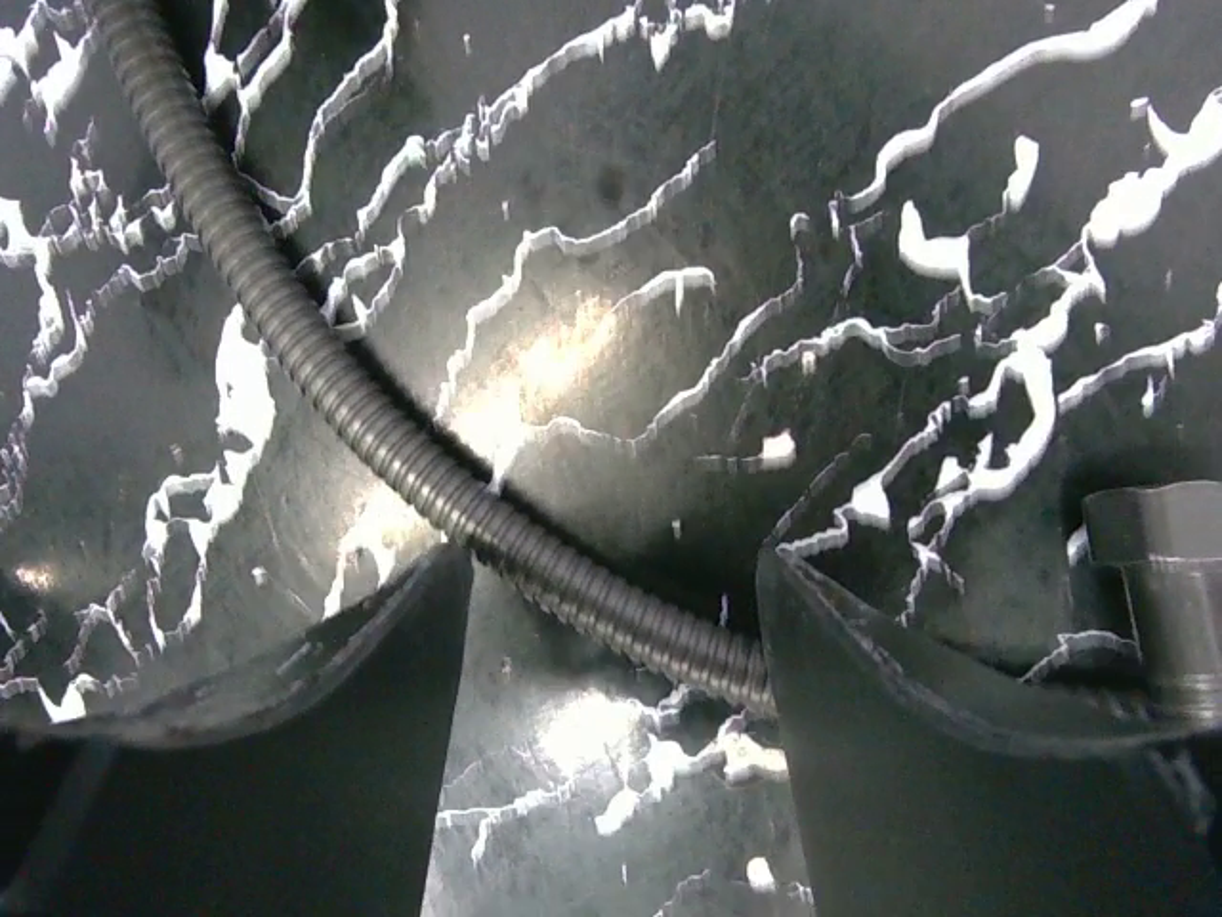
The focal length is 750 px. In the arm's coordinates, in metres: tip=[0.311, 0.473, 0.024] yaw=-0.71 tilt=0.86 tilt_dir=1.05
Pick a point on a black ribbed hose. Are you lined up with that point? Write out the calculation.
Black ribbed hose: at (663, 639)
Going straight down, the gripper lands at: (619, 557)
Offset right in the picture ≈ 0.010 m
Offset up in the picture ≈ -0.015 m
Picture right, in the arm's axes = (cos(yaw), sin(yaw)) = (cos(-0.71), sin(-0.71)) = (0.758, -0.652)
Picture up, in the arm's axes = (-sin(yaw), cos(yaw)) = (0.652, 0.758)
Move = offset right * picture right + offset up * picture up = 0.010 * (0.758, -0.652) + (-0.015) * (0.652, 0.758) = (-0.002, -0.018) m
Target = tip + move = (0.311, 0.473) + (-0.002, -0.018) = (0.309, 0.455) m
Length of the move = sqrt((-0.002)^2 + (-0.018)^2) = 0.018 m
Lined up (within 0.02 m)? 0.018 < 0.02, so yes
